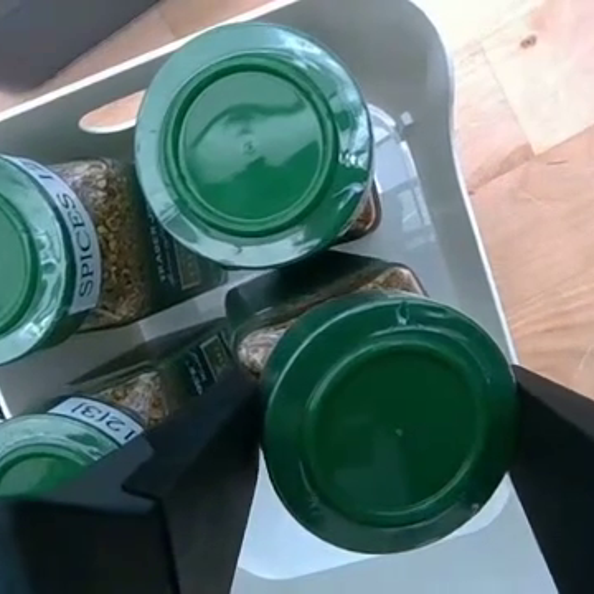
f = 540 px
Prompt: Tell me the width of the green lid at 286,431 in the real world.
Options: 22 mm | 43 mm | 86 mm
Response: 43 mm

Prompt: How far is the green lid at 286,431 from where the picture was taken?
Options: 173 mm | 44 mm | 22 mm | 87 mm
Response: 87 mm

